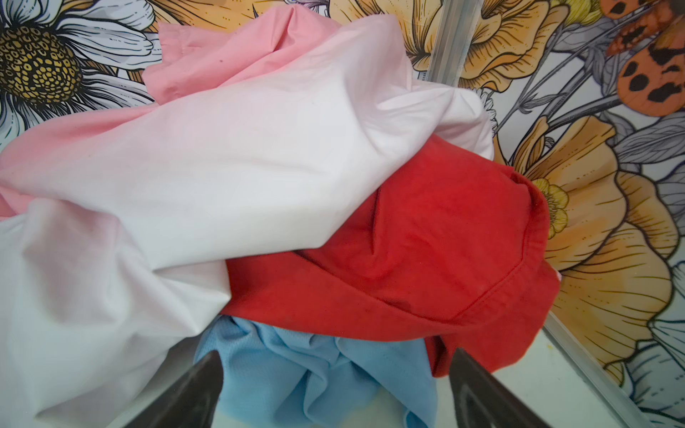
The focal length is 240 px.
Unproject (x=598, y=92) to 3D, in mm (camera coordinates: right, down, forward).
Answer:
(236, -111, 216)

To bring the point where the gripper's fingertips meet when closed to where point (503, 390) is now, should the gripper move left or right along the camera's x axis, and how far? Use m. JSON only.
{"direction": "right", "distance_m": 0.050}

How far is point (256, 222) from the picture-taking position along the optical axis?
96mm

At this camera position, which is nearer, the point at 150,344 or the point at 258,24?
the point at 150,344

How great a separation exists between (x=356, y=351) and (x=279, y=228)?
9.1 centimetres

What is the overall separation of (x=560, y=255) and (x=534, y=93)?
172 mm

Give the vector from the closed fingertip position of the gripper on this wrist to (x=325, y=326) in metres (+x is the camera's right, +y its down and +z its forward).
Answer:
(-0.005, 0.000, 0.033)

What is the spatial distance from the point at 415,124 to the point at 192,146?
4.74 inches

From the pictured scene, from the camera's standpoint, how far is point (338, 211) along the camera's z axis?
0.102 meters

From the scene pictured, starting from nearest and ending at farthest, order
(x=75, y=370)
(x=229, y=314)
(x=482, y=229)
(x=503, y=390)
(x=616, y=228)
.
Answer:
(x=503, y=390), (x=75, y=370), (x=229, y=314), (x=482, y=229), (x=616, y=228)

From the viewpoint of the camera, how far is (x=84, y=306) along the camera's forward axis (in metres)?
0.094

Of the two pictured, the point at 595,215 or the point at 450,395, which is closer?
the point at 450,395

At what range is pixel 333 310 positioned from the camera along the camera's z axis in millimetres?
127

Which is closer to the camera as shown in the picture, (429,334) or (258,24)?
(429,334)

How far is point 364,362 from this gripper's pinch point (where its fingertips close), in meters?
0.060

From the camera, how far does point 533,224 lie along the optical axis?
0.557ft

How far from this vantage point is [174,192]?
10.4 centimetres

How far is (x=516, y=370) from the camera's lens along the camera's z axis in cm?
18.7

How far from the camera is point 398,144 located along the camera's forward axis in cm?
12.3

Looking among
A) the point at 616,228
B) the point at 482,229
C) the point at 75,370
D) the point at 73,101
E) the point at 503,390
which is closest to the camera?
the point at 503,390

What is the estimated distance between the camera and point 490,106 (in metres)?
0.334

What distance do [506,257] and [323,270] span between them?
0.121 meters

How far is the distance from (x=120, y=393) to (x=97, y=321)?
4.6 cm

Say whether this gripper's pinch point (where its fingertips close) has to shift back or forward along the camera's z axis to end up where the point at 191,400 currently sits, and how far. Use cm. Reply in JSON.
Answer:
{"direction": "back", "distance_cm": 2.1}

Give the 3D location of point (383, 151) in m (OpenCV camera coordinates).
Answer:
(0.023, -0.033, 0.116)

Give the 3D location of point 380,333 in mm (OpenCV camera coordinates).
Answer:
(23, 55, 128)

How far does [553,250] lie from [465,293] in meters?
0.196
